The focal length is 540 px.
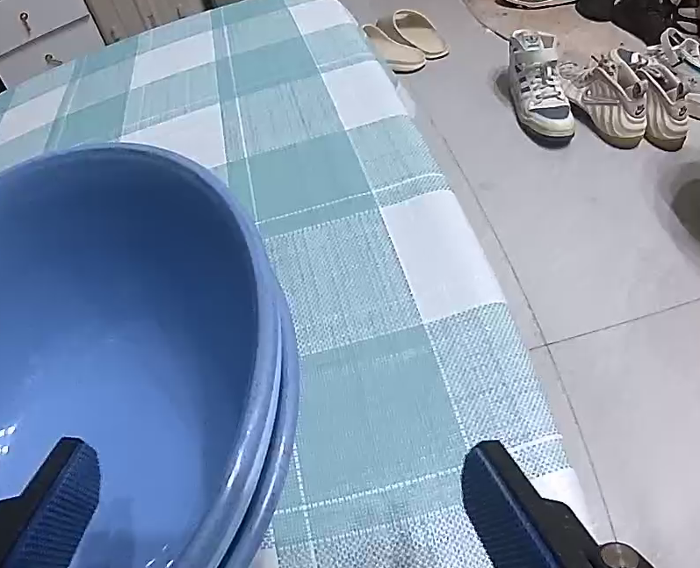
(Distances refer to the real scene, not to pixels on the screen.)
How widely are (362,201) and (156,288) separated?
0.420 feet

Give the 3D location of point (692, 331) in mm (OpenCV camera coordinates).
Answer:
(509, 63, 674)

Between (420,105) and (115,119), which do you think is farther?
(420,105)

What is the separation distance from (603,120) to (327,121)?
2.661 feet

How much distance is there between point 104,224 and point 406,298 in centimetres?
12.5

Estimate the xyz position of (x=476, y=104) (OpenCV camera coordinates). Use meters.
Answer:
(0.271, -0.373, 1.064)

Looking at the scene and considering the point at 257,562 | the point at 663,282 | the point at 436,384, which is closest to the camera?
the point at 257,562

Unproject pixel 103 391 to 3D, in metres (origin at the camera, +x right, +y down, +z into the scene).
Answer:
(-0.089, 0.039, 0.177)

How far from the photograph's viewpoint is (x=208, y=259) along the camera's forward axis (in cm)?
14.8

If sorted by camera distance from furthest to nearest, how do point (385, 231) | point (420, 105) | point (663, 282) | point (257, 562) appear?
point (420, 105), point (663, 282), point (385, 231), point (257, 562)

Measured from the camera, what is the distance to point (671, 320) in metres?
0.691

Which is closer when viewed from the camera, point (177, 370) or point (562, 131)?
point (177, 370)

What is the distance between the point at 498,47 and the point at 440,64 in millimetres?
171

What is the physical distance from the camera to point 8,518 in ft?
0.234

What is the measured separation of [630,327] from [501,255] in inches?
8.98

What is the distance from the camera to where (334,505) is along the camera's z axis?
177 millimetres

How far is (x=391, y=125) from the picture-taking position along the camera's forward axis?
30.7 centimetres

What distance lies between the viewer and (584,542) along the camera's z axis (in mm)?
78

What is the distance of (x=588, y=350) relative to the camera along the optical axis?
68.8 cm

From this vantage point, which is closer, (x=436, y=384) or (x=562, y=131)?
(x=436, y=384)

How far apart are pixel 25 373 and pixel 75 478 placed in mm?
109

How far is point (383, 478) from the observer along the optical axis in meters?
0.181

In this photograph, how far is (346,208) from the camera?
0.268 metres
